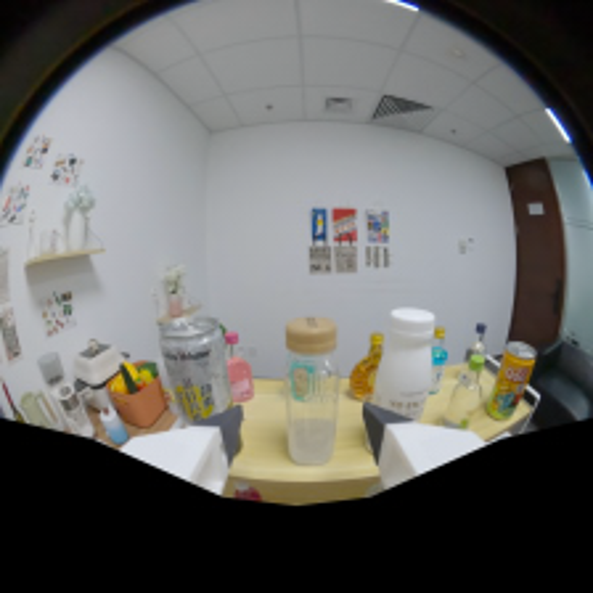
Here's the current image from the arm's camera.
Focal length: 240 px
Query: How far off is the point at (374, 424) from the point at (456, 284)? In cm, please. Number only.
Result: 242.6
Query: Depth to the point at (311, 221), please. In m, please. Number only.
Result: 1.905
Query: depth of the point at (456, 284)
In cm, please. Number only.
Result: 193.5
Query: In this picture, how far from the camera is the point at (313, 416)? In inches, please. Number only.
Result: 6.6
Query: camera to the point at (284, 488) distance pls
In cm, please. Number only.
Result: 16.9
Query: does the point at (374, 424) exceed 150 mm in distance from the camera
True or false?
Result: false
